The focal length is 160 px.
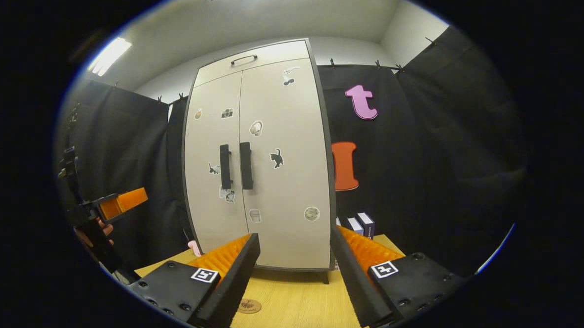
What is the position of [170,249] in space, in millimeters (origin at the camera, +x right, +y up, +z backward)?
(-930, -746, -764)

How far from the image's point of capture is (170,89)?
142.1 centimetres

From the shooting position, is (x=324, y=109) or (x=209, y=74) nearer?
(x=324, y=109)

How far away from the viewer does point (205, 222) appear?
48.7cm

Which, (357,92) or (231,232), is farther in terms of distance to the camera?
(357,92)

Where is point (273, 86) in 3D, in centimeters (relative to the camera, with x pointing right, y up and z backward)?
(-5.8, 28.6, -45.3)

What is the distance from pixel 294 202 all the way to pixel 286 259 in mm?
232

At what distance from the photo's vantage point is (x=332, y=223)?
403 millimetres

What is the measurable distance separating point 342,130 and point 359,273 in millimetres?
943

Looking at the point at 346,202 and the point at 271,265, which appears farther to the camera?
the point at 346,202

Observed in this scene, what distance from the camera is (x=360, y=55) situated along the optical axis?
116.0 cm

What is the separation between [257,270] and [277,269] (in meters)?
0.247

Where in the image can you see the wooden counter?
[293,299]

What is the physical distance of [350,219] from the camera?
658 millimetres

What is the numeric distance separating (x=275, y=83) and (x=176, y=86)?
1945 mm

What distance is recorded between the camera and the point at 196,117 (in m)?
0.512

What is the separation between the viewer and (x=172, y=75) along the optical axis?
4.913ft

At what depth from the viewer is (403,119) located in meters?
0.835
